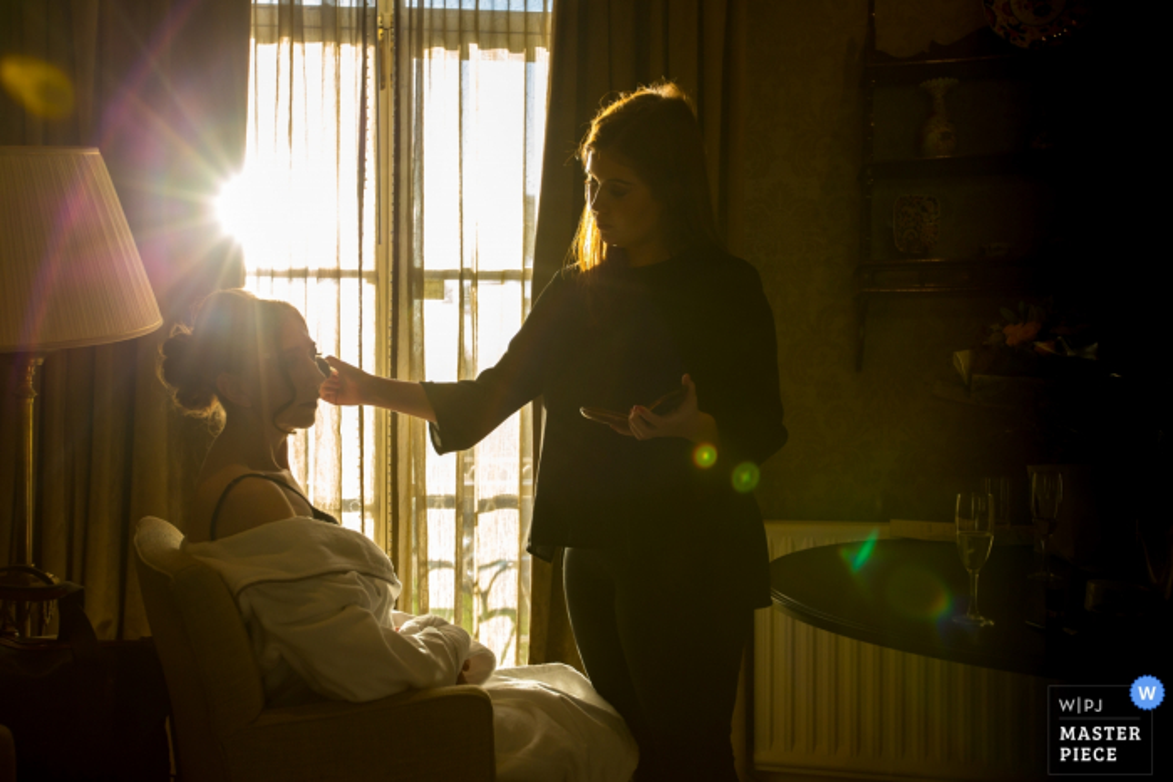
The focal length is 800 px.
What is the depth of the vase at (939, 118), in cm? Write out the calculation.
Endpoints: (939, 77), (939, 157)
Physical size ≈ 22.9 cm
Apparent size = 157 − 77 = 80 px
Depth = focal length × physical size ÷ apparent size = 800 × 22.9 ÷ 80 = 229.0 cm
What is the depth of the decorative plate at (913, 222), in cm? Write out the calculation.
Endpoints: (916, 194), (916, 257)
Physical size ≈ 18.0 cm
Apparent size = 257 − 194 = 63 px
Depth = focal length × physical size ÷ apparent size = 800 × 18.0 ÷ 63 = 228.6 cm
